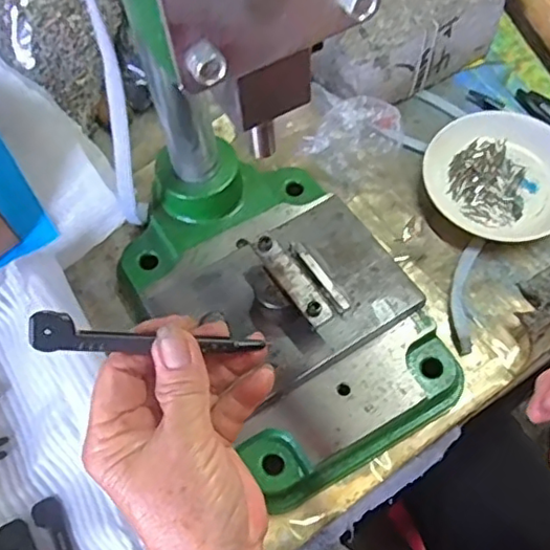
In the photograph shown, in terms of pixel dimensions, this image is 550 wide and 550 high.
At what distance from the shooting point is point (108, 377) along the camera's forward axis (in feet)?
0.884

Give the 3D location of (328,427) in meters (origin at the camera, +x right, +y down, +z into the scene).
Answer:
(0.033, 0.093, 0.366)

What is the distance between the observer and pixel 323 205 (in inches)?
17.25

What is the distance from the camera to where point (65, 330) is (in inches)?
10.35

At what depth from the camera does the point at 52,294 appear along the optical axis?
1.374 feet

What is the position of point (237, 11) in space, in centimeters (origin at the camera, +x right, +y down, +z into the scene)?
(-1.0, -7.7, 20.1)

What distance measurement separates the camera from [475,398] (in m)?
0.409

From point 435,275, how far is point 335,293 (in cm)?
10.5

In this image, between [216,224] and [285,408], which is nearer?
[285,408]

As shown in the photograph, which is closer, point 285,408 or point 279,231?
point 285,408

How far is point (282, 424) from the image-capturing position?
372 mm

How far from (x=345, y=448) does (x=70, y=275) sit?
0.245 meters

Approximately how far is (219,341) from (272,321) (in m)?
0.109

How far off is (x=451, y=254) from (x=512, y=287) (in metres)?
0.051

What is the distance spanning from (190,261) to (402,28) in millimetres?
243

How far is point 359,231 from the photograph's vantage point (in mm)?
422

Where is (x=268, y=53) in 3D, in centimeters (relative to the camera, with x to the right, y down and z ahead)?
(-0.1, -7.1, 21.9)

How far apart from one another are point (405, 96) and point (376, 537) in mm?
595

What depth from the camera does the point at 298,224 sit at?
1.403 feet

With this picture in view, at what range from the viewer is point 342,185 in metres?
0.498
